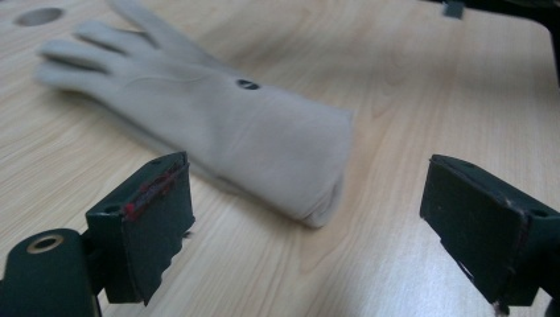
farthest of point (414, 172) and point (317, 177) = point (414, 172)
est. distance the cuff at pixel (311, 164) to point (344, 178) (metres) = 0.034
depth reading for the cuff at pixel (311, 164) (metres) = 0.153
